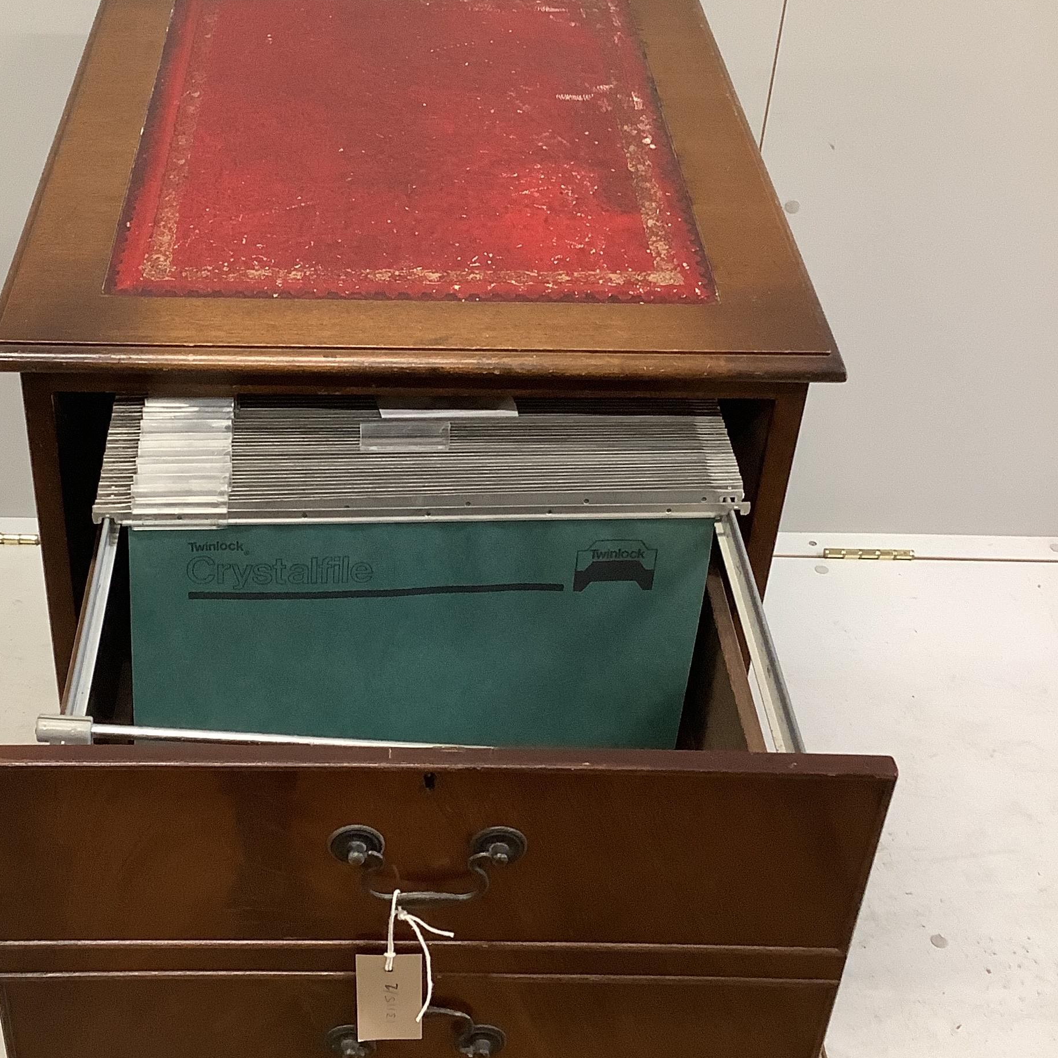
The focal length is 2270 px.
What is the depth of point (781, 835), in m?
1.18
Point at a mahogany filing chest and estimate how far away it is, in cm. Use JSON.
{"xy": [412, 283], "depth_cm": 141.3}
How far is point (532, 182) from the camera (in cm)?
151.0
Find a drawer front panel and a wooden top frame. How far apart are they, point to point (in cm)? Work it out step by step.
Drawer front panel: pixel (429, 823), depth: about 118.2 cm
Wooden top frame: pixel (405, 330), depth: about 137.2 cm
Difference in the image plane: about 27.2 cm
Depth difference = 137.2 - 118.2 = 19.0 cm
Distance = sqrt(difference in the image plane^2 + depth difference^2) = sqrt(27.2^2 + 19.0^2) = 33.2 cm
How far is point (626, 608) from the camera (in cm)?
146.1
